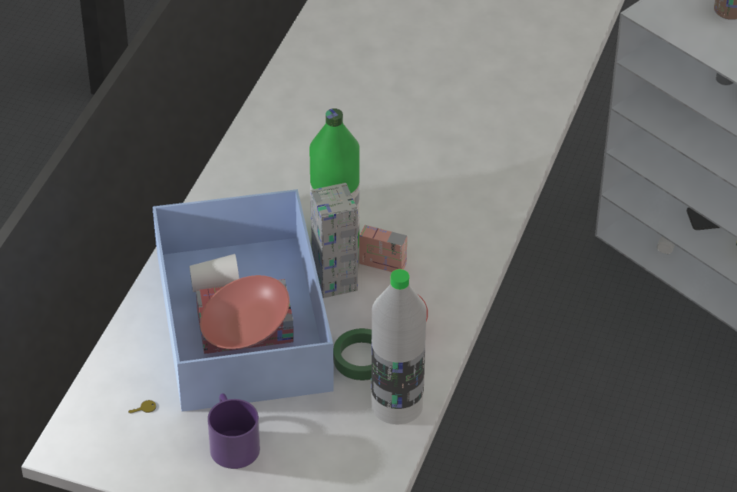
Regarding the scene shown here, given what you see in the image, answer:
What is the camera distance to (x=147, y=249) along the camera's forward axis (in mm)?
4254

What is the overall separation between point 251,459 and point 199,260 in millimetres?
480

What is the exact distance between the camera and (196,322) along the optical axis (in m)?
3.619

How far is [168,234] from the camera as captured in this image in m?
3.707

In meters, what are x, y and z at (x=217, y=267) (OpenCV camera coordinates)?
(-0.263, 0.038, 3.601)

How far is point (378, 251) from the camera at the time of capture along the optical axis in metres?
3.688

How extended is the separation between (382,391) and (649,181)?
173.8 centimetres

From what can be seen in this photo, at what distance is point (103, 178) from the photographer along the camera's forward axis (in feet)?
12.879

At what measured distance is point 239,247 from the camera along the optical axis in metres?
3.751

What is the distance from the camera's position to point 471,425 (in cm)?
461.3

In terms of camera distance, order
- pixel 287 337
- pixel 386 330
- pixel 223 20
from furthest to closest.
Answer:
pixel 223 20, pixel 287 337, pixel 386 330

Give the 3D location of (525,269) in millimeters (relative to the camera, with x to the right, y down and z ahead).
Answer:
(378, 56, 4961)

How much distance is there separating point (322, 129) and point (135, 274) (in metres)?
0.810

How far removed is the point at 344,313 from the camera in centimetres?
364.1

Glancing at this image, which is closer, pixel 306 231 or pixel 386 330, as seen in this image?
pixel 386 330

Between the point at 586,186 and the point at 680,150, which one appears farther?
the point at 586,186

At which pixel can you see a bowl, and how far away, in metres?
[245, 312], 3.535 metres

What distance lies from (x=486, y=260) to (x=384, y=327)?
0.483 m
